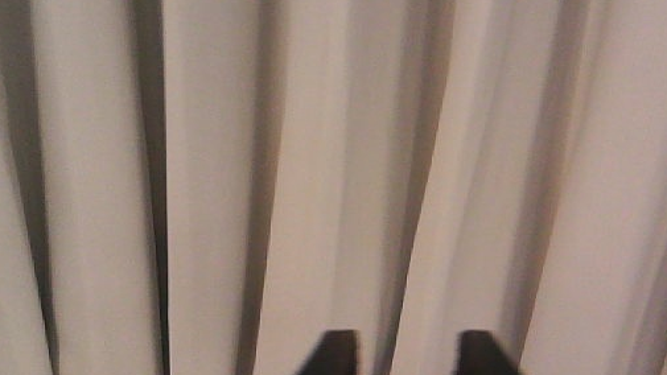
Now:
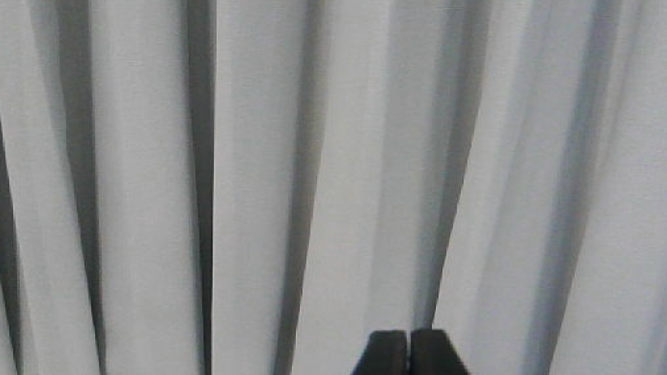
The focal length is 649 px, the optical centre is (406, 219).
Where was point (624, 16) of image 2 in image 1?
[592, 2]
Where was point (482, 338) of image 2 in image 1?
[451, 336]
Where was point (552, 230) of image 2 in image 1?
[521, 224]
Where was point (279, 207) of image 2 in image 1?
[237, 203]
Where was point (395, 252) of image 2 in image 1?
[360, 249]
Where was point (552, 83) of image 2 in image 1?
[520, 72]
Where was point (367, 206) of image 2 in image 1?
[330, 201]
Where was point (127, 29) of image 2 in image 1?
[71, 15]
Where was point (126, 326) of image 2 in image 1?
[78, 329]
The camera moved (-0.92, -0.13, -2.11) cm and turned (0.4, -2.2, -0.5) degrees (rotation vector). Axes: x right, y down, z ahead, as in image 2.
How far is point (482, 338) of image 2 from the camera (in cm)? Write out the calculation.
Same point in image 1: (451, 336)
Lens distortion: small
Corrected for the turn = (451, 336) rotated by (-0.4, 2.2, 0.5) degrees = (475, 342)
Parallax in x = 475 - 482 = -7 px, too small to triangulate
Depth: about 59.6 cm
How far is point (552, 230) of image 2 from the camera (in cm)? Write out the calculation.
Same point in image 1: (521, 224)
Lens distortion: small
Corrected for the turn = (521, 224) rotated by (-0.4, 2.2, 0.5) degrees = (547, 230)
Parallax in x = 547 - 552 = -5 px, too small to triangulate
Depth: about 56.7 cm
